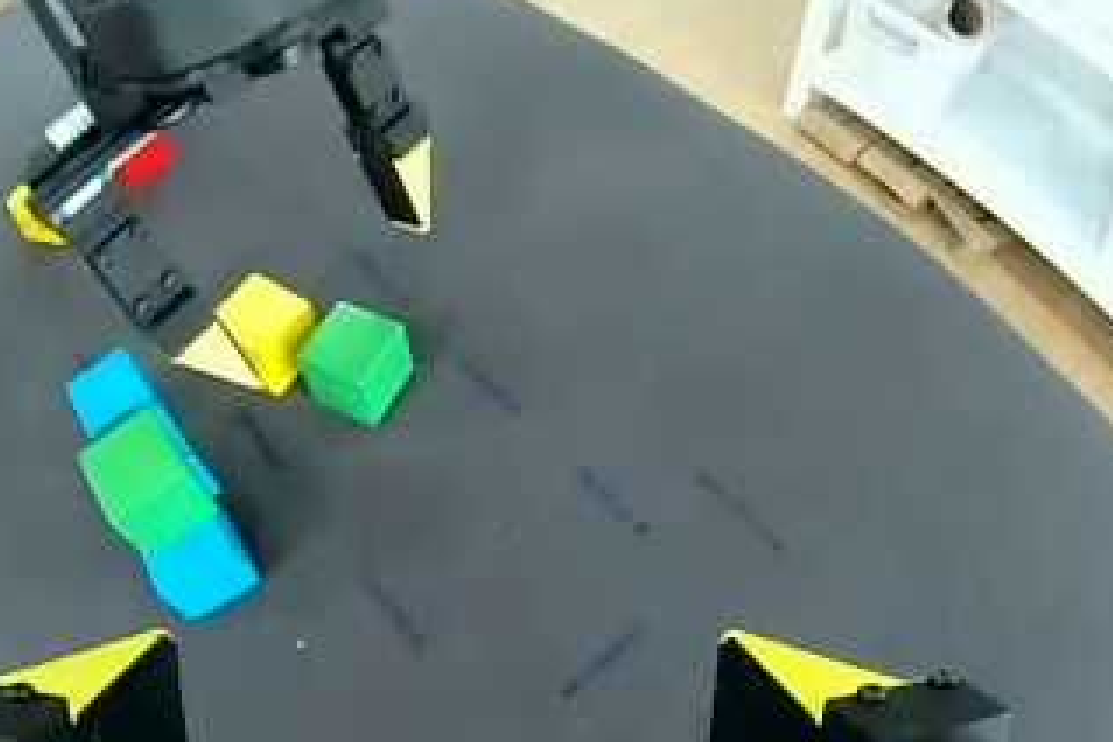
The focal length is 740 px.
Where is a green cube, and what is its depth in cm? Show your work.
Pixel: (362, 355)
Edge pixels: (312, 339), (403, 384)
Apparent span = sqrt((403 - 312)^2 + (384 - 339)^2) = 102 px
Physical span ≈ 3.8 cm
Distance = focal length * physical span / apparent span = 740 * 3.8 / 102 = 27.6 cm
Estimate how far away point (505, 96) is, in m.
0.39
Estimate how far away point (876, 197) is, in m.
1.37
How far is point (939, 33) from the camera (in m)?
1.07
